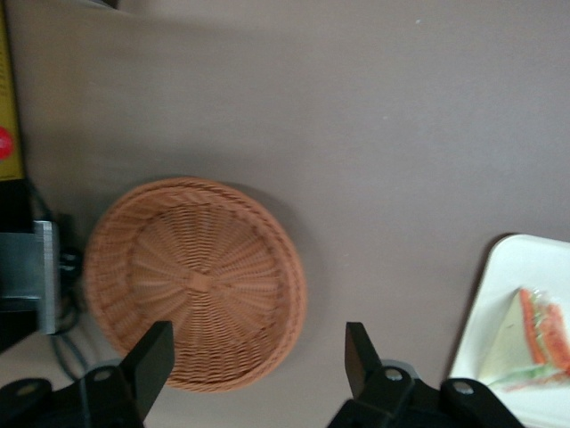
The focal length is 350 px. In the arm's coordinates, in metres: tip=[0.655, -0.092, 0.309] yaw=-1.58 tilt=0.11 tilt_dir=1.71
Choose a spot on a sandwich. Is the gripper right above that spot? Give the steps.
Sandwich: pixel (529, 352)
Where the gripper would land: (301, 216)
Error right in the image ~ 0.260 m
Error up in the image ~ -0.139 m
Image right, in the arm's axes = (cos(yaw), sin(yaw)) = (cos(-1.58), sin(-1.58)) = (-0.009, -1.000)
Image up, in the arm's axes = (-sin(yaw), cos(yaw)) = (1.000, -0.009)
Move = error right * image right + error up * image up = 0.260 * (-0.009, -1.000) + (-0.139) * (1.000, -0.009) = (-0.141, -0.259) m
Target = tip + move = (0.655, -0.092) + (-0.141, -0.259) = (0.514, -0.351) m
Length of the move = sqrt((-0.141)**2 + (-0.259)**2) = 0.295 m
Lined up (within 0.02 m)? 0.295 >= 0.02, so no
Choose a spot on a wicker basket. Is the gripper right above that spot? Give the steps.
Wicker basket: pixel (187, 251)
Where the gripper would land: (301, 216)
Error right in the image ~ -0.155 m
Error up in the image ~ -0.047 m
Image right, in the arm's axes = (cos(yaw), sin(yaw)) = (cos(-1.58), sin(-1.58)) = (-0.009, -1.000)
Image up, in the arm's axes = (-sin(yaw), cos(yaw)) = (1.000, -0.009)
Move = error right * image right + error up * image up = -0.155 * (-0.009, -1.000) + (-0.047) * (1.000, -0.009) = (-0.046, 0.155) m
Target = tip + move = (0.655, -0.092) + (-0.046, 0.155) = (0.609, 0.063) m
Length of the move = sqrt((-0.046)**2 + 0.155**2) = 0.162 m
Lined up (within 0.02 m)? 0.162 >= 0.02, so no
